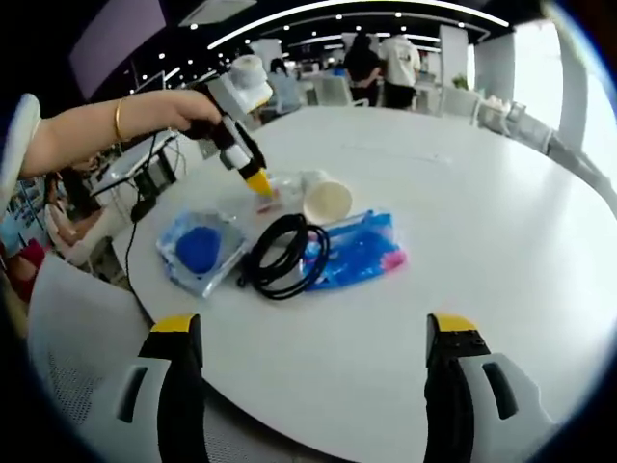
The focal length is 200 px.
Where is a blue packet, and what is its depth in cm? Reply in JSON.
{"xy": [364, 251], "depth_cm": 23.4}
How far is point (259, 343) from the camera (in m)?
0.18
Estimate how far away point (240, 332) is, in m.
0.19
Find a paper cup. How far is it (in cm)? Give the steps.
Location: (326, 204)
Edge pixels: (304, 197), (351, 197)
Size in the image = 351 − 304 = 47 px
Actual size ≈ 6.7 cm
Depth = focal length × actual size / size in the image = 200 × 6.7 / 47 = 28.5 cm
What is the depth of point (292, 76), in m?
2.37
